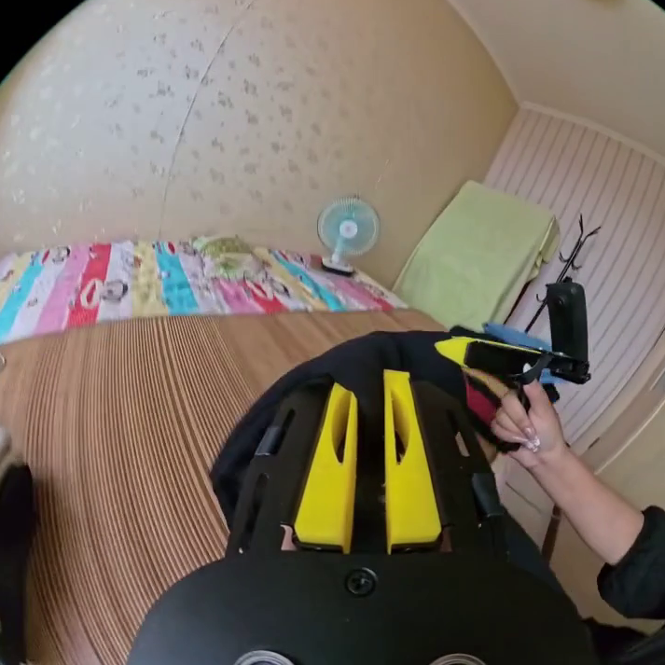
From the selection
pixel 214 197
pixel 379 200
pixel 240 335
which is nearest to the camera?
pixel 240 335

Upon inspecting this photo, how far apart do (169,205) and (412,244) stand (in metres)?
2.17

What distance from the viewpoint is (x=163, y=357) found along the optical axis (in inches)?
22.54

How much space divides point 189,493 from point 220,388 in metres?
0.25

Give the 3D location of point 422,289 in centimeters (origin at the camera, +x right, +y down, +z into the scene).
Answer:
(89.9, -45.8, 259.6)

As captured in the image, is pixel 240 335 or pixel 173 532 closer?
pixel 173 532

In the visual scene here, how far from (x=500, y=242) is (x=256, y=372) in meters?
2.41

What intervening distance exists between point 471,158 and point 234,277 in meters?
2.68

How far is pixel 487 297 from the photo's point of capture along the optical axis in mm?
2095

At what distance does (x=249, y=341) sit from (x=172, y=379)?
0.26 meters

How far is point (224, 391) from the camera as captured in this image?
547 millimetres

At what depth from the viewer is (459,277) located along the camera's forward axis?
7.563 feet

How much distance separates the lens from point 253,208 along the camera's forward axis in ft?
4.97

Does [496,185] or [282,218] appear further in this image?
[496,185]

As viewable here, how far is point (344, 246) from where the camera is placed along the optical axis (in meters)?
1.69

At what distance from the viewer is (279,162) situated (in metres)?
1.45

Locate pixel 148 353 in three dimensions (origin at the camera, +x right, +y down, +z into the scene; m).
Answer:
(-0.450, 0.031, 0.567)

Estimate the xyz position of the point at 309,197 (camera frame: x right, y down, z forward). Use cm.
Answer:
(-17.8, -91.0, 168.8)

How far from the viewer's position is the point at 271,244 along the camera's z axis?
1.72m

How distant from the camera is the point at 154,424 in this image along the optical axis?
413 mm

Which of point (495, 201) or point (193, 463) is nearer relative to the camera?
point (193, 463)

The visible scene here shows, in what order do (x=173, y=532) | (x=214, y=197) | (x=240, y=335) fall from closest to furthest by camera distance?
(x=173, y=532) → (x=240, y=335) → (x=214, y=197)

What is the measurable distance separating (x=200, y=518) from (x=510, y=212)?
2.91 m
